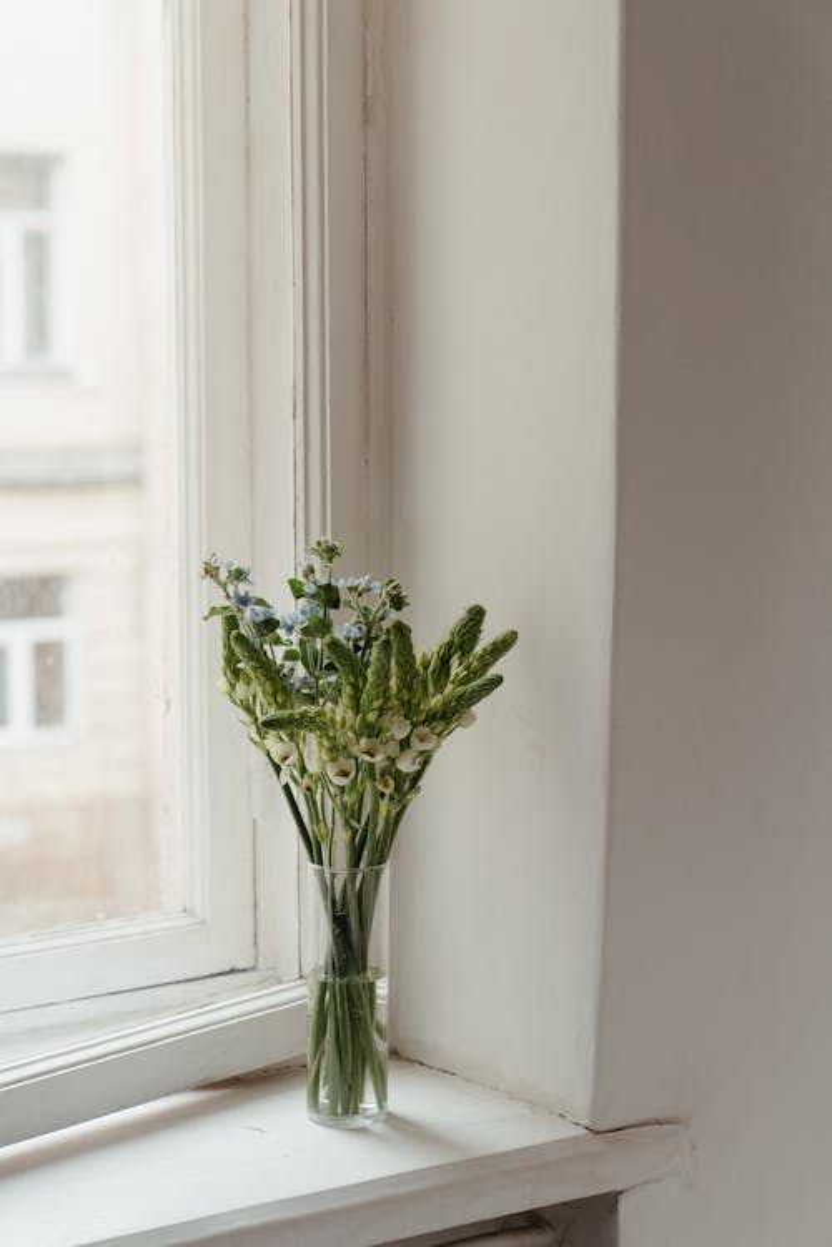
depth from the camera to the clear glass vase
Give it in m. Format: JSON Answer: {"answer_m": 1.86}
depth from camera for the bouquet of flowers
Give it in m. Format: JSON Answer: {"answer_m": 1.79}
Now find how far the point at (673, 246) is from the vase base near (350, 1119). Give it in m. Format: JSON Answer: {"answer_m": 0.74}
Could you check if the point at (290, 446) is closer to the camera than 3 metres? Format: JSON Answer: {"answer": true}
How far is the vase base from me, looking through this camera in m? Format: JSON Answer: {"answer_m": 1.88}
